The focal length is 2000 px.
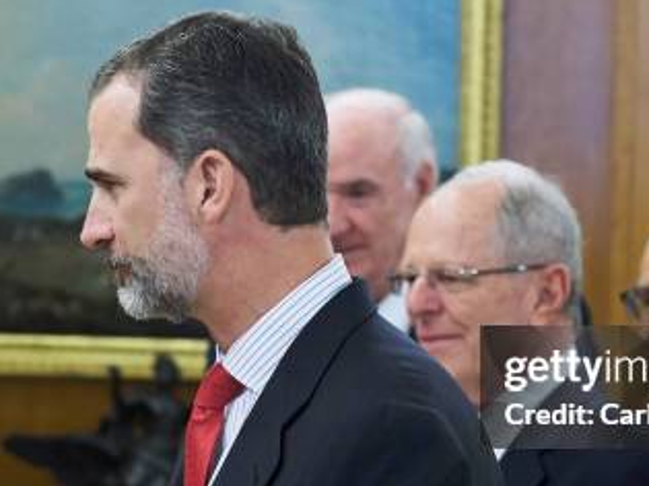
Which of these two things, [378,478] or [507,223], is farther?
[507,223]

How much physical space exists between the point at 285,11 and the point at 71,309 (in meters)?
1.33

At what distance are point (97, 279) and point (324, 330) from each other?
5.16 metres

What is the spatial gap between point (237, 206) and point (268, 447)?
27 centimetres

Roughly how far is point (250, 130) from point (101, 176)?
0.57 feet

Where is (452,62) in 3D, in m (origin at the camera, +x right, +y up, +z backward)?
(0.45, 0.64, -7.08)

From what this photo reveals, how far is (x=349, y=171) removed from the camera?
4.78 m

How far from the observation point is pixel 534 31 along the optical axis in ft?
23.2

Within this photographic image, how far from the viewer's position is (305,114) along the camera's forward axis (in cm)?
217

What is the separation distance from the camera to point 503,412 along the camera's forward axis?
3168 millimetres

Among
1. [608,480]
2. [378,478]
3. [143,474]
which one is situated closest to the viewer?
[378,478]

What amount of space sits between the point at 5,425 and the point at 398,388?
5.37 metres

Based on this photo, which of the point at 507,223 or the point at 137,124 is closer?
the point at 137,124

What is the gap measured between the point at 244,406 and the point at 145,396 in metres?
4.52

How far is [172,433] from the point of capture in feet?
21.7

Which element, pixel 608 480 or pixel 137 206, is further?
pixel 608 480

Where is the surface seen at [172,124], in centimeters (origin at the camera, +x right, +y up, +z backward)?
(-16, 13, -214)

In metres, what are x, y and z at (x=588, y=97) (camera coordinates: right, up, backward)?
(0.93, 0.51, -7.01)

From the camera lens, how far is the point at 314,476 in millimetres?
2012

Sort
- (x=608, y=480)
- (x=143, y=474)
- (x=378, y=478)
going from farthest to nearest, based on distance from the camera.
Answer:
(x=143, y=474) → (x=608, y=480) → (x=378, y=478)

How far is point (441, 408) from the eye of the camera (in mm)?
2046

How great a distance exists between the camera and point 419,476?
1.98 m

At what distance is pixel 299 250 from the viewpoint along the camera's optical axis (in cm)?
219
